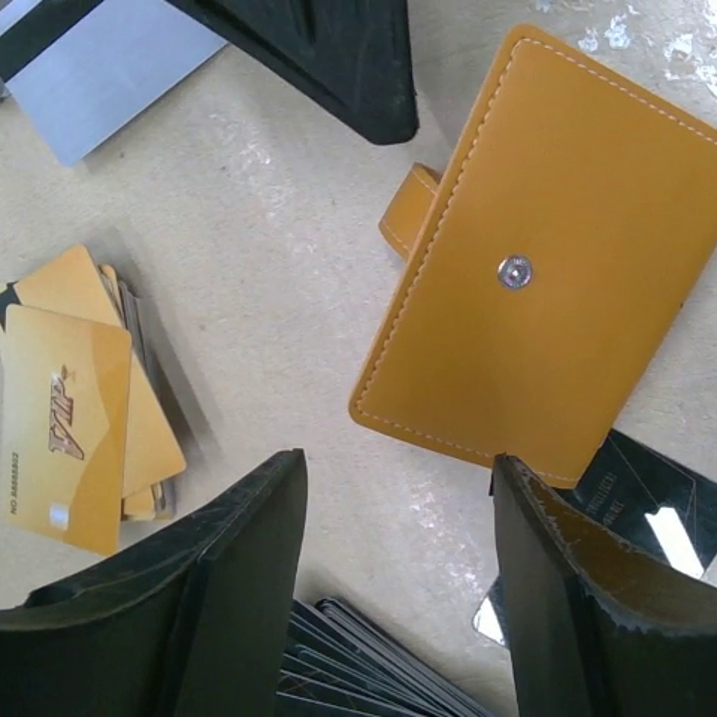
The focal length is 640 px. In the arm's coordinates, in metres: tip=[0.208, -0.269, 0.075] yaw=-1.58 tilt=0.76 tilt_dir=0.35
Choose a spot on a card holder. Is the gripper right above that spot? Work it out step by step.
Card holder: at (554, 239)
Spot straight below the gripper: (431, 442)
Offset right in the image ≈ 0.031 m
Offset up in the image ≈ 0.054 m
Image right, in the arm's axes = (cos(yaw), sin(yaw)) = (cos(-1.58), sin(-1.58)) = (-0.009, -1.000)
Image up, in the arm's axes = (-sin(yaw), cos(yaw)) = (1.000, -0.009)
Move = offset right × image right + offset up × image up = 0.031 × (-0.009, -1.000) + 0.054 × (1.000, -0.009) = (0.054, -0.031) m
Target = tip + move = (0.208, -0.269) + (0.054, -0.031) = (0.262, -0.300) m
Length of the move = √(0.054² + (-0.031)²) = 0.062 m
Lined up (within 0.02 m)? 0.062 ≥ 0.02, so no
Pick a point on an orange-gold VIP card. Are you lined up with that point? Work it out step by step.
Orange-gold VIP card: at (66, 354)
Spot straight below the gripper: (431, 442)
Offset right in the image ≈ -0.139 m
Offset up in the image ≈ 0.016 m
Image right, in the arm's axes = (cos(yaw), sin(yaw)) = (cos(-1.58), sin(-1.58)) = (-0.009, -1.000)
Image up, in the arm's axes = (-sin(yaw), cos(yaw)) = (1.000, -0.009)
Move = offset right × image right + offset up × image up = -0.139 × (-0.009, -1.000) + 0.016 × (1.000, -0.009) = (0.017, 0.139) m
Target = tip + move = (0.208, -0.269) + (0.017, 0.139) = (0.225, -0.130) m
Length of the move = √(0.017² + 0.139²) = 0.140 m
Lined up (within 0.02 m)? 0.140 ≥ 0.02, so no
